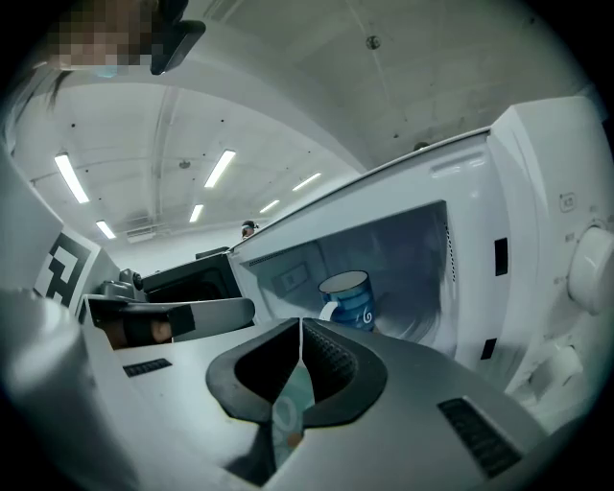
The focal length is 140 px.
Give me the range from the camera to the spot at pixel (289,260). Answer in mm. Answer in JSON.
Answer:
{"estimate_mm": 360}
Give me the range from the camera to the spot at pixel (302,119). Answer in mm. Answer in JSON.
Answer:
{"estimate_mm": 1196}
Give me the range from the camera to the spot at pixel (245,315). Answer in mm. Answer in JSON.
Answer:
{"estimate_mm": 116}
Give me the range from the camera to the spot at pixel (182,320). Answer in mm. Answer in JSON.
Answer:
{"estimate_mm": 76}
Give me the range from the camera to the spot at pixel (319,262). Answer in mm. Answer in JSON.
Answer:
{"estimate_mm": 434}
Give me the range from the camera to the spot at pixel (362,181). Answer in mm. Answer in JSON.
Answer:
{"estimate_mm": 84}
